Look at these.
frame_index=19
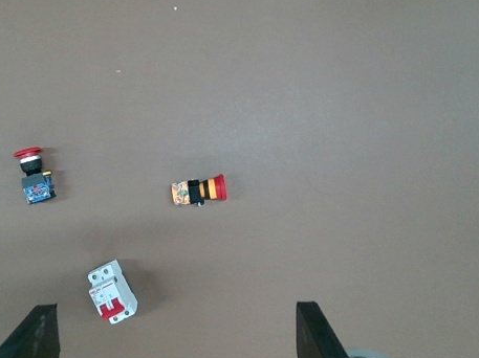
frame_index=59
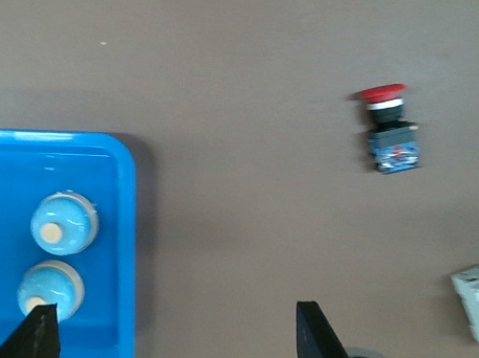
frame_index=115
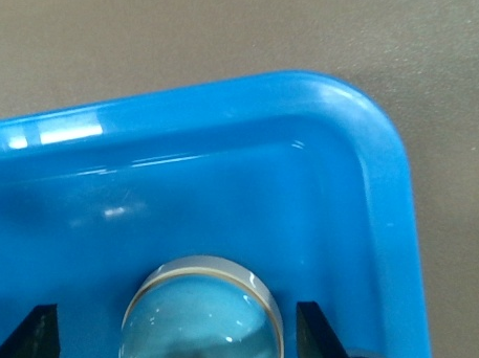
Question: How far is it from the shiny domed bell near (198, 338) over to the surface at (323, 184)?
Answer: Approximately 7.2 centimetres

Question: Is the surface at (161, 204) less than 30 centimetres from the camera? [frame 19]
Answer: No

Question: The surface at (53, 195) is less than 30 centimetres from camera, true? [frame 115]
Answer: Yes

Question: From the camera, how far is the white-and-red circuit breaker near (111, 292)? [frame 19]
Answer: Approximately 53.0 centimetres

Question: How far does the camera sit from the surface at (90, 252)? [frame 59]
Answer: Approximately 42.2 centimetres

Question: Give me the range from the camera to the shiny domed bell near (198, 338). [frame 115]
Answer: Approximately 13.5 centimetres

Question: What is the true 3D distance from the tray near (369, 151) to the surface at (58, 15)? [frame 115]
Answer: Approximately 13.3 centimetres

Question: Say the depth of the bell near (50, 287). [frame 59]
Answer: Approximately 39.6 centimetres

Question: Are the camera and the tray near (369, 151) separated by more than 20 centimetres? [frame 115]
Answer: No

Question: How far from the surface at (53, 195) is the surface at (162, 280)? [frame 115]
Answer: Approximately 6.1 centimetres

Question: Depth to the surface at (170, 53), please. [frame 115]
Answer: Approximately 15.9 centimetres

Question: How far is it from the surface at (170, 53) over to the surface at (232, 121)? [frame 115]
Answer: Approximately 5.0 centimetres

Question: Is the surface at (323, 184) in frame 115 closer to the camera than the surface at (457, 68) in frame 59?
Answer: Yes

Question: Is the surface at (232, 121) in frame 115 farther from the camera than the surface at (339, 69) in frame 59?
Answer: No

